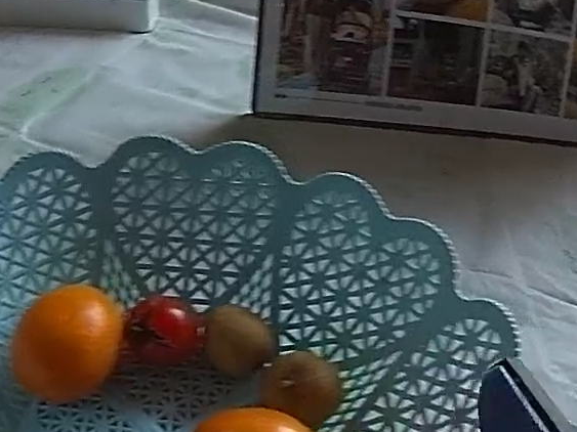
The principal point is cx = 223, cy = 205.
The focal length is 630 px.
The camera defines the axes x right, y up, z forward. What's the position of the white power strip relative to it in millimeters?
(-169, 154, 478)
